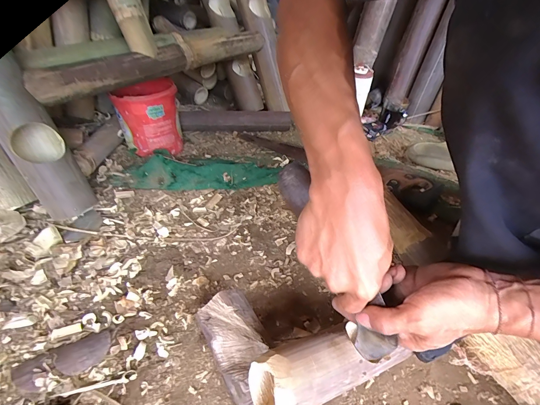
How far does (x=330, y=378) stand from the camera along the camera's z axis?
28.6 cm

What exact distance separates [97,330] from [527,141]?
1.613 feet

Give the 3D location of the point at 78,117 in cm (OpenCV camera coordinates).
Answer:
(-50.6, -22.4, 76.7)

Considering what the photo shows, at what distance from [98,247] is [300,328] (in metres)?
0.36

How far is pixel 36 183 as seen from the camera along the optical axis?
0.48 m

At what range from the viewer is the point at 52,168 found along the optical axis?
473 mm

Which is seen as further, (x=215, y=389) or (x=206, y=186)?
(x=206, y=186)

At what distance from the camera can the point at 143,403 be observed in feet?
1.12

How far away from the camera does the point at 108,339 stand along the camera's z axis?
37.7cm

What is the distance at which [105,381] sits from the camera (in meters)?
0.35

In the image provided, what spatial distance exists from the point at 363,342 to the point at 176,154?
0.59m

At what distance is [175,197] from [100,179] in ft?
0.53

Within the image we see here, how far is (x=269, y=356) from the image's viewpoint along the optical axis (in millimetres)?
288

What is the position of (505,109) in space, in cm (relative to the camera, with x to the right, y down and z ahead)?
(13.8, -5.5, 17.1)

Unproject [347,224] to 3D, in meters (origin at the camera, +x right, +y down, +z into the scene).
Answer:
(0.062, 0.018, 0.234)

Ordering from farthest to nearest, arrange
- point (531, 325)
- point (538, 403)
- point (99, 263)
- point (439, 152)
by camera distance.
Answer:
point (439, 152)
point (99, 263)
point (538, 403)
point (531, 325)

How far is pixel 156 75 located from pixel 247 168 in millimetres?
273

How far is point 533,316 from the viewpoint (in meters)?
0.22

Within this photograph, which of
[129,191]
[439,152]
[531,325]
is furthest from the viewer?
[439,152]

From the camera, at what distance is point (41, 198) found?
1.606 feet

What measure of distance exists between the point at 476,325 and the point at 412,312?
46 mm

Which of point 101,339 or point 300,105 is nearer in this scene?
point 300,105
